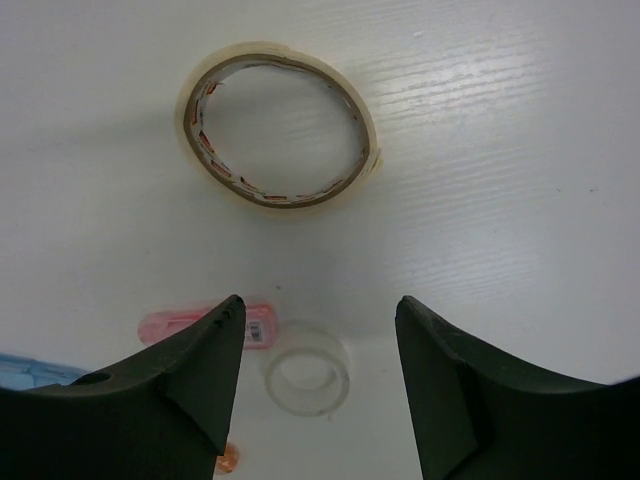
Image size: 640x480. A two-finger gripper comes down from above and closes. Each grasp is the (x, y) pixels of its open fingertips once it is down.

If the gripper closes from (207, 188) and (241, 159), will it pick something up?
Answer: Yes

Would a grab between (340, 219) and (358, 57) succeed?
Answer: Yes

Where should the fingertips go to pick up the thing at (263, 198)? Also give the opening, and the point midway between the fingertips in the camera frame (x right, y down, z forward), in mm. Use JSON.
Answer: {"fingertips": [[248, 18], [271, 95]], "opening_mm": 36, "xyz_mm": [-31, -89, 189]}

